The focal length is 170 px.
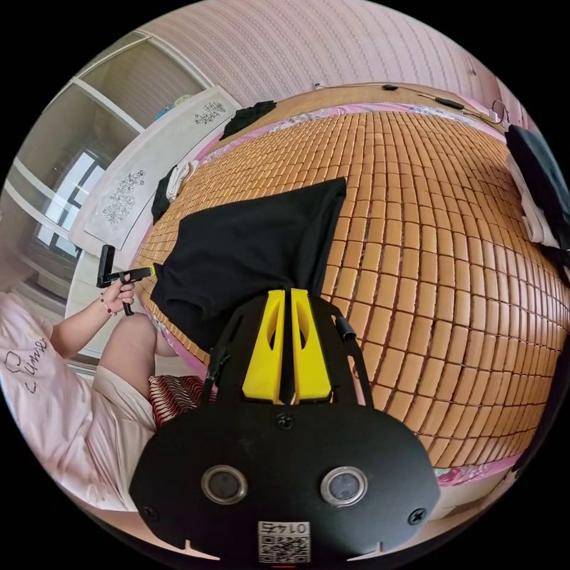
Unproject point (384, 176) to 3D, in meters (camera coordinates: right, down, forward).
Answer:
(0.179, -0.197, 0.236)

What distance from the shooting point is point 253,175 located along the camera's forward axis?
0.447m

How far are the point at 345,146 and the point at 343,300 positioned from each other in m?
0.391

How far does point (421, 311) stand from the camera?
0.494 ft

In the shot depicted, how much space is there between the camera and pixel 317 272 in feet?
0.714

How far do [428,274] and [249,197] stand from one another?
42.1 centimetres

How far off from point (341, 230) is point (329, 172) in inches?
6.92

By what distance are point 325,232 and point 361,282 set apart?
9.3 centimetres

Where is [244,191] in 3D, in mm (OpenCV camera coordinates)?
(-115, -264, 428)

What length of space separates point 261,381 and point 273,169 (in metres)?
0.512

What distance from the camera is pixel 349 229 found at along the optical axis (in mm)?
230

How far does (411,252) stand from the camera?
176mm

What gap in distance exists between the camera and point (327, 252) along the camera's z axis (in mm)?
228

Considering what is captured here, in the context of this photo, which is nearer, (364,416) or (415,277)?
(364,416)

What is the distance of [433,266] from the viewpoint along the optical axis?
157 millimetres

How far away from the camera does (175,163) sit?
96.2 cm

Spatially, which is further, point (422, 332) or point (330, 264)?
point (330, 264)

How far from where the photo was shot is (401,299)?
165 millimetres

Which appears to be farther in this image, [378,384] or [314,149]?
[314,149]

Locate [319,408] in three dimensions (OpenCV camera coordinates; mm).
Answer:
(11, 41, 46)

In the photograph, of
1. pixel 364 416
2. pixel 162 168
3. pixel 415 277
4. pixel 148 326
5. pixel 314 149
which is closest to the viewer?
pixel 364 416

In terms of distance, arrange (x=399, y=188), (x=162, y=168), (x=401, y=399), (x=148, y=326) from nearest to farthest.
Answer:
(x=401, y=399) < (x=399, y=188) < (x=148, y=326) < (x=162, y=168)

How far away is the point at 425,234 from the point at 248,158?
2.107 ft
